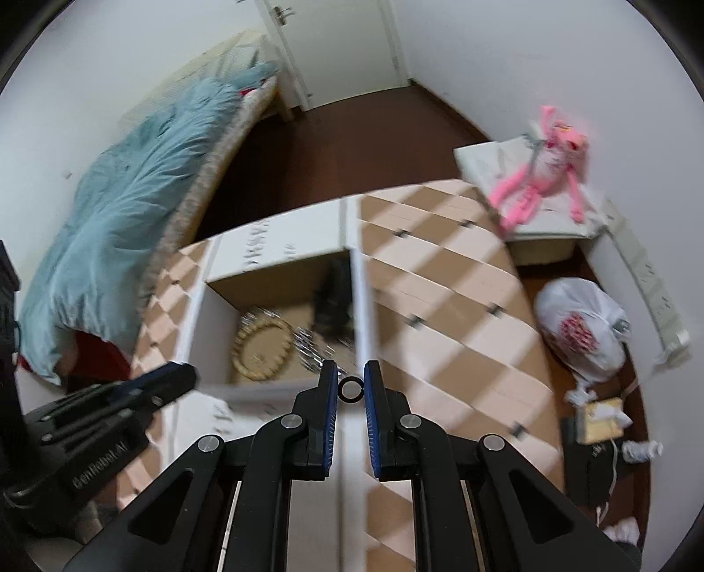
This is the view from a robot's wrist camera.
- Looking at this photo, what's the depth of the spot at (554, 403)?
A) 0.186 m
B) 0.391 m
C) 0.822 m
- A) 0.186 m
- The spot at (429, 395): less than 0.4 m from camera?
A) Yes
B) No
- A) Yes
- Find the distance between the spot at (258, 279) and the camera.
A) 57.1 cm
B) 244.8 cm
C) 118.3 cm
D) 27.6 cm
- D) 27.6 cm
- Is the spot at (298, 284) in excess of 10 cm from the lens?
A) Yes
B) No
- A) Yes
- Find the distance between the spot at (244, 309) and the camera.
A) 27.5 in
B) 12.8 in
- B) 12.8 in
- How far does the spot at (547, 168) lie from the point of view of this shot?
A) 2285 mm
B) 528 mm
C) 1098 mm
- B) 528 mm
